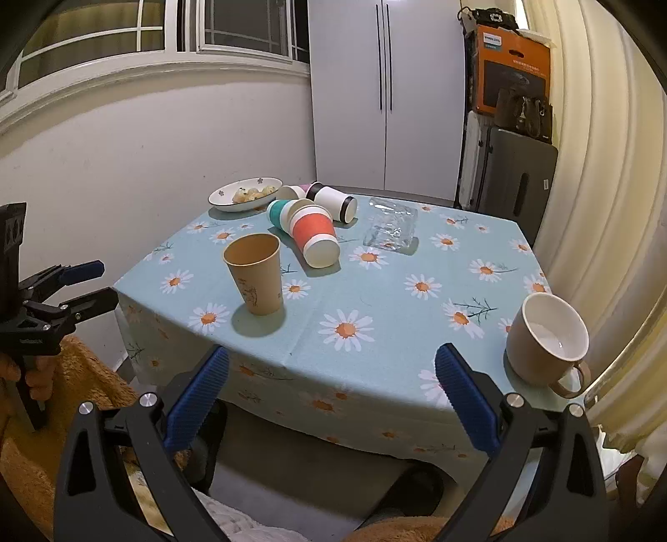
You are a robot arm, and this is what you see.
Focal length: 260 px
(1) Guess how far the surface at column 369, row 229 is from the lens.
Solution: 48.8 cm.
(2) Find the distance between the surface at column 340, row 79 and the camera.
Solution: 128.6 cm.
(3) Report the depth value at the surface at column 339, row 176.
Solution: 173.0 cm.
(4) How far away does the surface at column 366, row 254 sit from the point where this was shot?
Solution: 42.3 cm.
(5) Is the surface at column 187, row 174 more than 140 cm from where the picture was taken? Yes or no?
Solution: No.
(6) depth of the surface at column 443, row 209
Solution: 56.1 cm.
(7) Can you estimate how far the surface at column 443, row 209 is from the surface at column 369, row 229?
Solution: 22.3 cm.
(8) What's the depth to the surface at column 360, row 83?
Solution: 126.9 cm.
